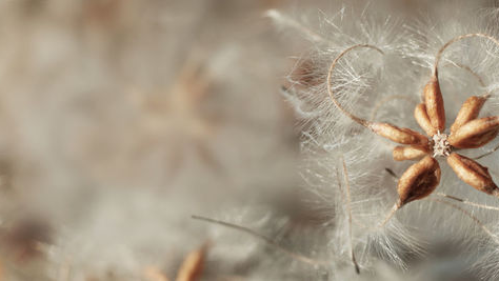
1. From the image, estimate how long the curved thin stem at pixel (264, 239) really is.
1.1 cm
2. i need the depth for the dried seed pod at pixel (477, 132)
3.7 cm
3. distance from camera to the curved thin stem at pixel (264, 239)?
4.9 cm
